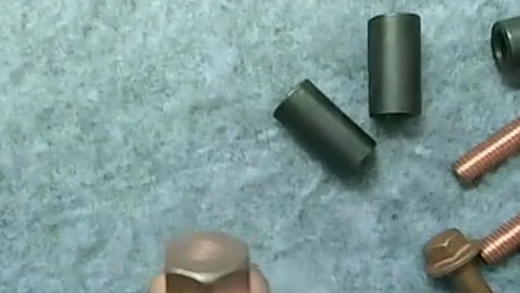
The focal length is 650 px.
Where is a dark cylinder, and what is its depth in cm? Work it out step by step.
Position in the image: (395, 96)
Edges: (395, 13), (395, 115)
Size in the image = 115 - 13 = 102 px
Physical size ≈ 3.4 cm
Depth = focal length * physical size / size in the image = 650 * 3.4 / 102 = 21.7 cm
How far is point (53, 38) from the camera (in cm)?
24.9
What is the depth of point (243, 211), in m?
0.238
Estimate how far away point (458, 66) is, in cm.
22.8
